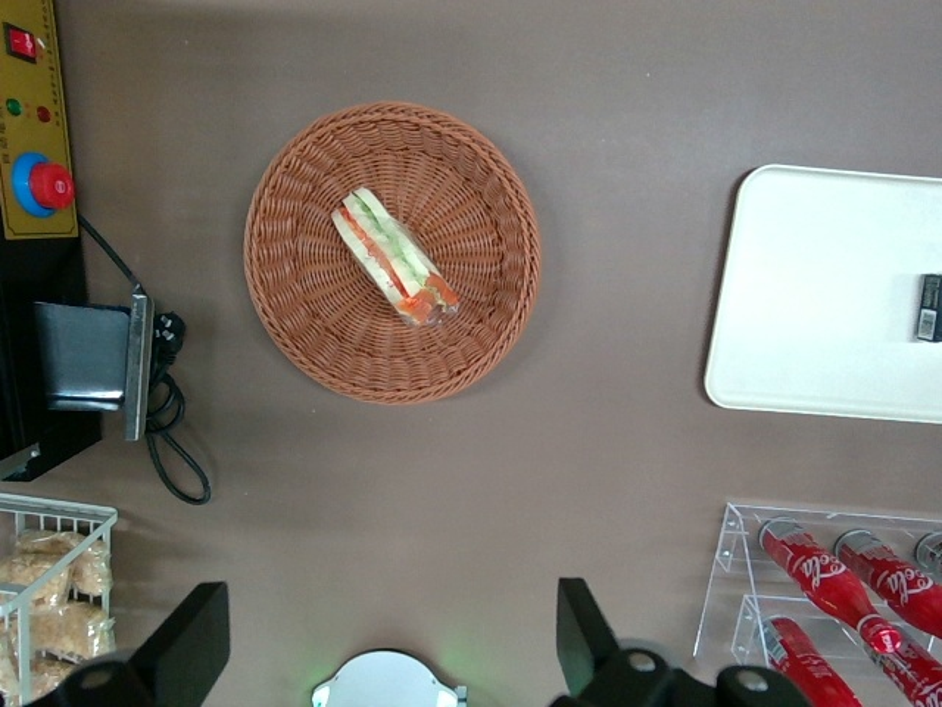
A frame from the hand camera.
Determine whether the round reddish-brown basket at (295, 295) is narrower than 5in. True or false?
False.
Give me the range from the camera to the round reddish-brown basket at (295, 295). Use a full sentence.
The round reddish-brown basket at (295, 295) appears at a camera distance of 60.1cm.
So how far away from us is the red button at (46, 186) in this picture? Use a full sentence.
The range from the camera to the red button at (46, 186) is 52.4cm.
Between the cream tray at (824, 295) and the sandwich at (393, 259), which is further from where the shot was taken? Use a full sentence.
Between the sandwich at (393, 259) and the cream tray at (824, 295), the greater distance from the camera belongs to the cream tray.
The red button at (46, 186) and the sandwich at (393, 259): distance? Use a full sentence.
The direct distance between the red button at (46, 186) and the sandwich at (393, 259) works out to 33.0cm.
